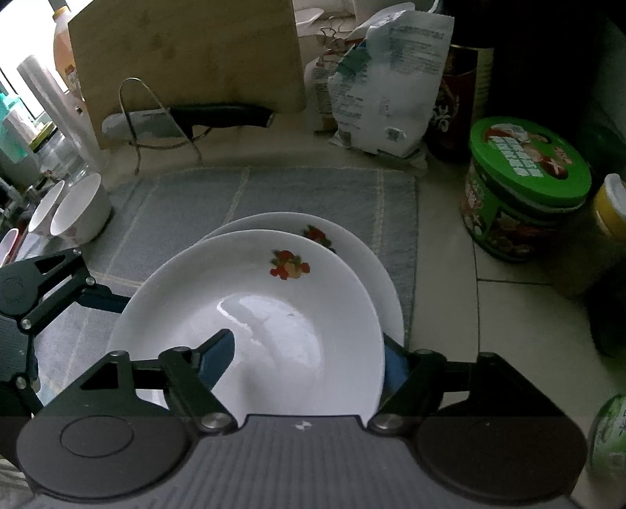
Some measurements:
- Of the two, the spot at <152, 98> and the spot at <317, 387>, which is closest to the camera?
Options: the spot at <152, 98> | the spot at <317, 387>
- the spot at <317, 387>
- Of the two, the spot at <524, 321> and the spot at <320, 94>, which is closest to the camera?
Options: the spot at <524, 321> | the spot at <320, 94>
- the spot at <524, 321>
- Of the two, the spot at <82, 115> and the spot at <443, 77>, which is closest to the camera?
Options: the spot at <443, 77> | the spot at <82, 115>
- the spot at <443, 77>
